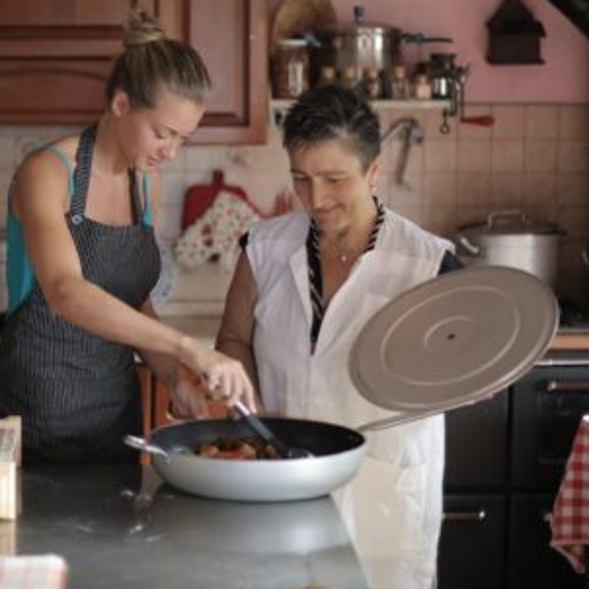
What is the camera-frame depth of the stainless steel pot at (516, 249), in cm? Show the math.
Edges: (455, 230), (559, 263)
Actual size parallel to the image plane ≈ 32.2 cm
Apparent size = √((559 − 455)² + (263 − 230)²) = 109 px
Focal length ≈ 1400 px
Distance from the camera = focal length × actual size / apparent size = 1400 × 32.2 / 109 = 413.6 cm
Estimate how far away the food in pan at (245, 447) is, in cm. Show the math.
Edges: (195, 451), (284, 453)
Actual size parallel to the image plane ≈ 13.9 cm
Apparent size = √((284 − 195)² + (453 − 451)²) = 89 px
Distance from the camera = focal length × actual size / apparent size = 1400 × 13.9 / 89 = 218.7 cm
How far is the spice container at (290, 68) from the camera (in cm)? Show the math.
Edges: (290, 37), (290, 99)
Actual size parallel to the image plane ≈ 18.5 cm
Apparent size = 99 − 37 = 62 px
Distance from the camera = focal length × actual size / apparent size = 1400 × 18.5 / 62 = 417.7 cm
